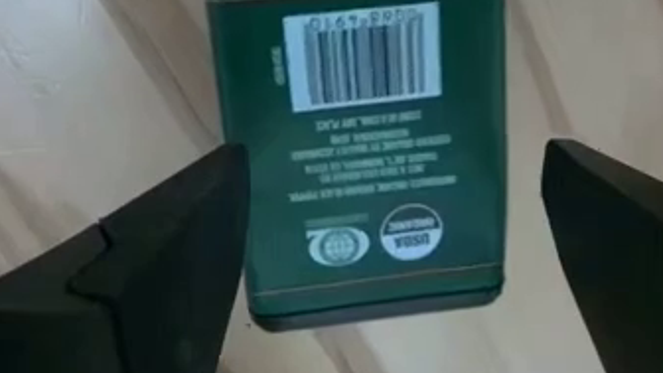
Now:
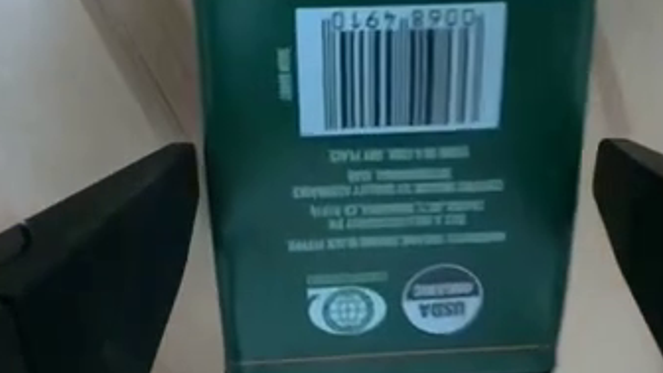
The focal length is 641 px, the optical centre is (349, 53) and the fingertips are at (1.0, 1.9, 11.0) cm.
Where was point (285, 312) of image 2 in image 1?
[290, 251]
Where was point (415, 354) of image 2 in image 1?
[393, 277]
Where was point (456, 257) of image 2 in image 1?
[419, 198]
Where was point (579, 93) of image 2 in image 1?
[499, 66]
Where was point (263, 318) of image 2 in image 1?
[274, 257]
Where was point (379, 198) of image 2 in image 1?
[356, 155]
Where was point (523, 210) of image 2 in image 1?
[468, 157]
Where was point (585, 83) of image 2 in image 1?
[503, 60]
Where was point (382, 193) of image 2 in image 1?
[358, 152]
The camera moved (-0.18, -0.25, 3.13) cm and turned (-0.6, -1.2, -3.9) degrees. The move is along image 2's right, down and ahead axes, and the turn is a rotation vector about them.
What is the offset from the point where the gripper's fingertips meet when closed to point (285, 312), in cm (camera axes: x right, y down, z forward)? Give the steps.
Match in image 1: (290, 251)
Lens distortion: small
With the camera's turn undone = (290, 251) rotated by (0.6, 1.2, 3.9) degrees = (291, 239)
Parallax in y = 239 − 312 = -73 px
Pixels from centre = 239 − 53 = 186 px
Depth = (focal length × move down − pixels from centre × move ahead) ÷ parallax = (641 × (-0.25) − 186 × 3.13) ÷ (-73) = (-160.25 − 582.18) ÷ (-73) = -742.43 ÷ (-73) = 10.2 cm
Right of the camera = (x − centre x) × depth ÷ focal length = (285 − 349) × 10.2 ÷ 641 = -1.0 cm
Down from the camera = (y − centre y) × depth ÷ focal length = (312 − 53) × 10.2 ÷ 641 = 4.1 cm
From the fingertips = (right, down, depth) − fingertips = (-1.0, 4.1, 10.2) − (1.0, 1.9, 11.0) = (-2.0, 2.2, -0.8) cm
Would the fingertips close on that exact spot? no
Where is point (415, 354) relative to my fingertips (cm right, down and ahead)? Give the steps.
Match in image 1: (393, 277)
Lens distortion: small
With the camera's turn undone = (393, 277) rotated by (0.6, 1.2, 3.9) degrees = (391, 273)
Parallax in y = 273 − 354 = -81 px
Pixels from centre = 273 − 53 = 220 px
Depth = (focal length × move down − pixels from centre × move ahead) ÷ parallax = (641 × (-0.25) − 220 × 3.13) ÷ (-81) = (-160.25 − 688.6) ÷ (-81) = -848.85 ÷ (-81) = 10.5 cm
Right of the camera = (x − centre x) × depth ÷ focal length = (415 − 349) × 10.5 ÷ 641 = 1.1 cm
Down from the camera = (y − centre y) × depth ÷ focal length = (354 − 53) × 10.5 ÷ 641 = 4.9 cm
From the fingertips = (right, down, depth) − fingertips = (1.1, 4.9, 10.5) − (1.0, 1.9, 11.0) = (0.1, 3.0, -0.5) cm
Would the fingertips close on that exact spot? no
